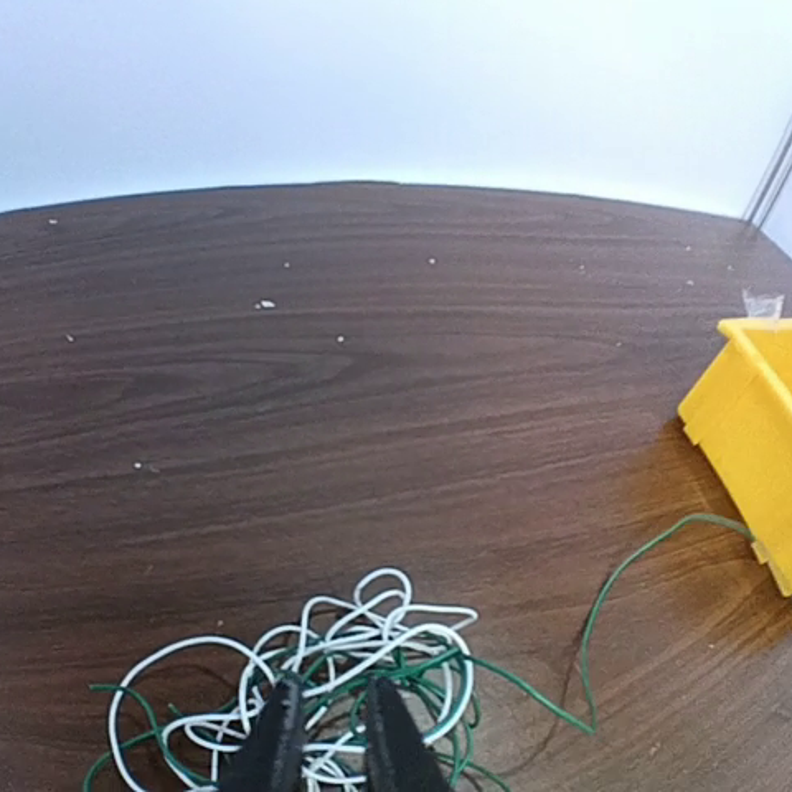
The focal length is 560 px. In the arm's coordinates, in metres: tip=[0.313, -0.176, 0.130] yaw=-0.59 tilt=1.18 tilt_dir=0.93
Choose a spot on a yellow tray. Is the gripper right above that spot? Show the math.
Yellow tray: at (764, 408)
Going straight down, the gripper lands at: (305, 758)
Error right in the picture ≈ 0.252 m
Error up in the picture ≈ 0.151 m
Picture right, in the arm's axes = (cos(yaw), sin(yaw)) = (cos(-0.59), sin(-0.59)) = (0.831, -0.556)
Picture up, in the arm's axes = (-sin(yaw), cos(yaw)) = (0.556, 0.831)
Move = error right × picture right + error up × picture up = 0.252 × (0.831, -0.556) + 0.151 × (0.556, 0.831) = (0.293, -0.015) m
New position = tip + move = (0.313, -0.176) + (0.293, -0.015) = (0.606, -0.191) m
Length of the move = √(0.293² + (-0.015)²) = 0.293 m
Lined up (within 0.02 m)? 0.293 ≥ 0.02, so no
